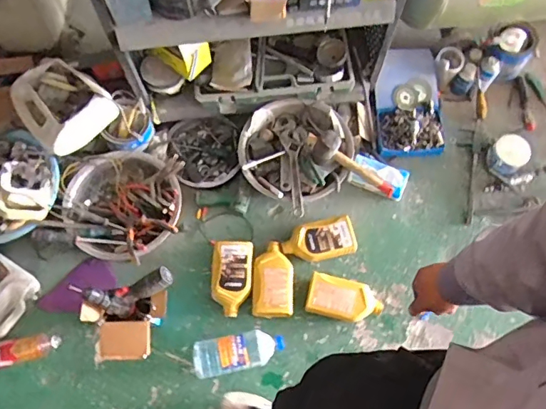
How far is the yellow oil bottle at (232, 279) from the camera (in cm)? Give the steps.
Edge pixels: (233, 240), (229, 317)
True size ≈ 22.8 cm
Size in pixels = sqrt((233 - 229)^2 + (317 - 240)^2) = 77 px
Focal length ≈ 470 px
Distance from the camera = focal length * true size / size in pixels = 470 * 22.8 / 77 = 139.2 cm
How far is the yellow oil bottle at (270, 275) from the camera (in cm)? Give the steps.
Edge pixels: (273, 241), (272, 317)
True size ≈ 22.6 cm
Size in pixels = sqrt((273 - 272)^2 + (317 - 241)^2) = 76 px
Distance from the camera = focal length * true size / size in pixels = 470 * 22.6 / 76 = 139.8 cm
